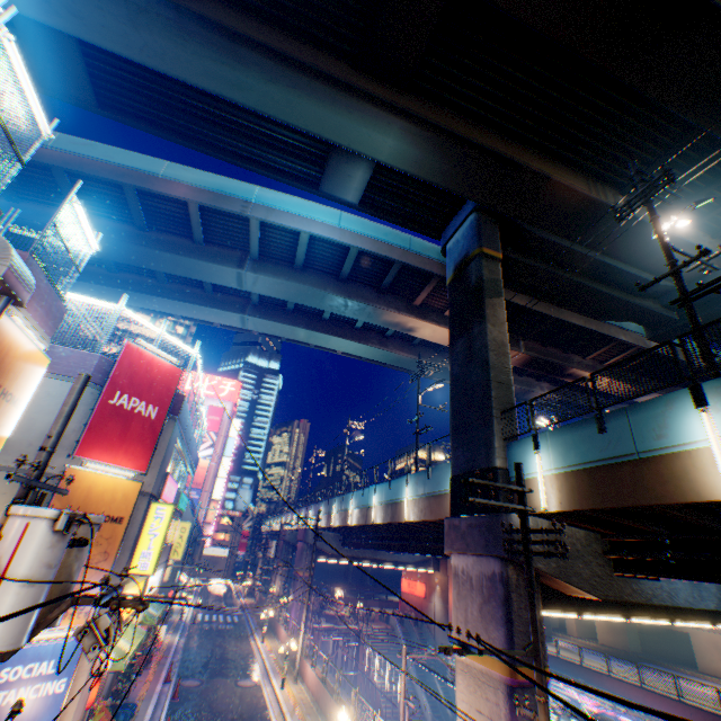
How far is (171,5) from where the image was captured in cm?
1298

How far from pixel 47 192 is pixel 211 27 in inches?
620

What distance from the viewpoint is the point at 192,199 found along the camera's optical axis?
20938 millimetres

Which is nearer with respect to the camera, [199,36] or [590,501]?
[590,501]

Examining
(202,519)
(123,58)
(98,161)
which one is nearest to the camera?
(123,58)

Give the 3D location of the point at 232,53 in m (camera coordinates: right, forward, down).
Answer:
(-5.00, 14.10, -12.01)

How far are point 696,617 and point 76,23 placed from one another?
3378cm

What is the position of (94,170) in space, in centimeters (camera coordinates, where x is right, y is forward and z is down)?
(-1493, 2020, -1064)

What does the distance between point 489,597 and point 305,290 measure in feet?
65.0

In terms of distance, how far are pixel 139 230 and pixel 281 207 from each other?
9381 millimetres

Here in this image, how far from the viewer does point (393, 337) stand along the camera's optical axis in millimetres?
32062

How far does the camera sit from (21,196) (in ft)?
72.2

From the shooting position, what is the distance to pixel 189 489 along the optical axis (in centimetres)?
2766

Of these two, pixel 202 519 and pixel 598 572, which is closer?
pixel 598 572

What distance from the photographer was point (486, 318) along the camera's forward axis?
54.5ft

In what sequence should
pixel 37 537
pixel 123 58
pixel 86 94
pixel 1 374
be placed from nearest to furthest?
1. pixel 37 537
2. pixel 1 374
3. pixel 123 58
4. pixel 86 94

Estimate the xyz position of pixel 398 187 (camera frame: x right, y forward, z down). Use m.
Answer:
(2.15, 20.50, -9.83)

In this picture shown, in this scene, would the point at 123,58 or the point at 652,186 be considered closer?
the point at 652,186

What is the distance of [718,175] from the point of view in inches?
707

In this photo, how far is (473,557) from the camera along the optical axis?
13.1 m

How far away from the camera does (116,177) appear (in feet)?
66.8

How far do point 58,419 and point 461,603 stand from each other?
13.7m

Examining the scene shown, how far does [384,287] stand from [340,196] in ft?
23.2
